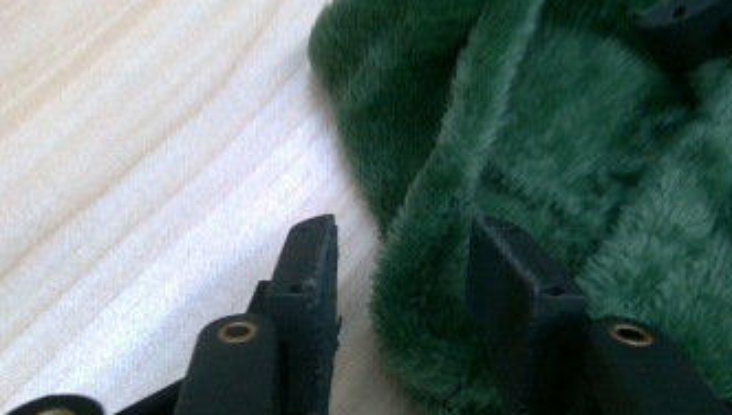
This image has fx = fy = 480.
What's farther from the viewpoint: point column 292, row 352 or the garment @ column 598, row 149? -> The garment @ column 598, row 149
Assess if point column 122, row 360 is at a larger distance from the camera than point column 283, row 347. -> Yes
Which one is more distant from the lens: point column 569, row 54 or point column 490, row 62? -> Point column 569, row 54
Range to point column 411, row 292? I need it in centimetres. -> About 9.7cm
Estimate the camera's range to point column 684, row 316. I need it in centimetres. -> About 10.1cm
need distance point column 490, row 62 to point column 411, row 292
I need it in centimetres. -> About 4.9cm
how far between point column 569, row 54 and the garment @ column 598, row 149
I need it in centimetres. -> About 2.9cm
